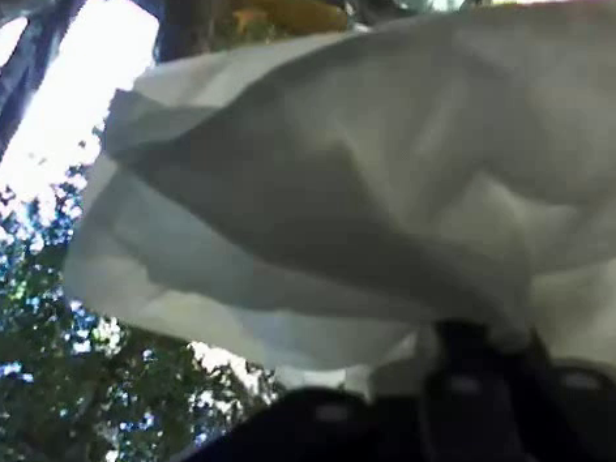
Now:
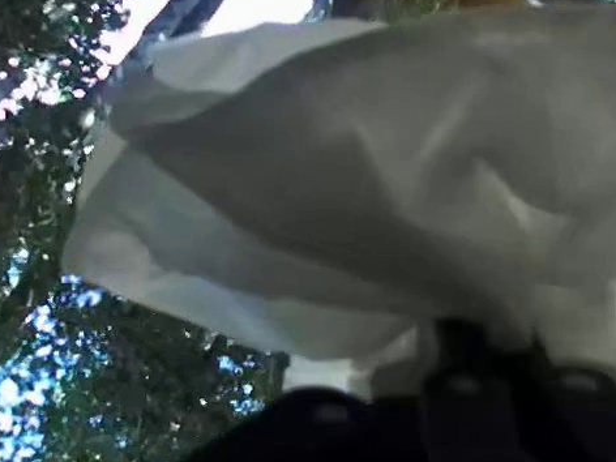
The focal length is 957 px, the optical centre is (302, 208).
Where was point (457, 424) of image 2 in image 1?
on the gripper
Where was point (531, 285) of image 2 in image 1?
moved
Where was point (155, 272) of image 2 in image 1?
moved
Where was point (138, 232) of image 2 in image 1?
moved
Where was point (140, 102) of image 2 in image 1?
moved
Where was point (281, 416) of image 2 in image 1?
on the gripper
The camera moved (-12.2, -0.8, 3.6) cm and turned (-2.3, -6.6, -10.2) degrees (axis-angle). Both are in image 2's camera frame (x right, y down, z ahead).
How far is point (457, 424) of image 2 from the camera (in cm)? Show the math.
In image 1: it moves with the camera, so can't triangulate
Depth by eye ≈ 11.3 cm
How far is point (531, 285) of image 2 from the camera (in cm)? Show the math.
In image 1: it moved, so can't triangulate
Depth by eye ≈ 14.1 cm
